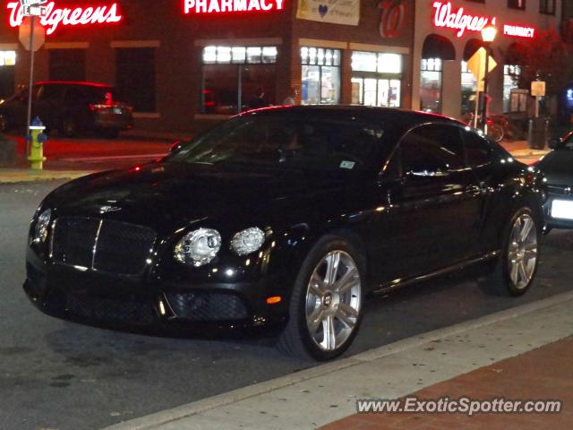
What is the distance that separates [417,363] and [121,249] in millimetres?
1875

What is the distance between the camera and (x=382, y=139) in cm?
726

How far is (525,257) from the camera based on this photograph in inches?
341

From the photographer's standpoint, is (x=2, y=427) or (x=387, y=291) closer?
(x=2, y=427)

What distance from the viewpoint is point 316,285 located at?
6387mm

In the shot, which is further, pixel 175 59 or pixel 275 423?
pixel 175 59

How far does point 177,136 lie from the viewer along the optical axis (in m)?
34.4

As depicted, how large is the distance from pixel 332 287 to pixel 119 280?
4.38ft

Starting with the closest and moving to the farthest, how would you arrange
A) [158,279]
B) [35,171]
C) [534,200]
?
[158,279] < [534,200] < [35,171]

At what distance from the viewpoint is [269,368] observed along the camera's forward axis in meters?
6.38

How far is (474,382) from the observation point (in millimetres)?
5730

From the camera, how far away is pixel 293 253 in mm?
6180

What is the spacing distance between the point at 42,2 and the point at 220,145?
1474cm

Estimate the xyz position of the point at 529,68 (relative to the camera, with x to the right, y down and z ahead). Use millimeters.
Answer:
(9653, -5813, 41312)

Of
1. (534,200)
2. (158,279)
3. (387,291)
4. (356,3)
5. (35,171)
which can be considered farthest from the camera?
(356,3)

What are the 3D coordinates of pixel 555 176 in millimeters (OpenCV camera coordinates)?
(2865, -405, 11078)

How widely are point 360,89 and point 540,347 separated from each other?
30.4m

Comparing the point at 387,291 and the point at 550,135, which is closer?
the point at 387,291

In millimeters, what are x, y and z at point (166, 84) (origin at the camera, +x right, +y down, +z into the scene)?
(-4174, -4516, 36062)

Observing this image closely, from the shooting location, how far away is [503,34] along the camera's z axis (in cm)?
4297

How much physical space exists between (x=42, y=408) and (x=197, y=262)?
1.20 meters

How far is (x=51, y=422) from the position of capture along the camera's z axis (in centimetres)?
525

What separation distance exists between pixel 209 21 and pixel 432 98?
390 inches
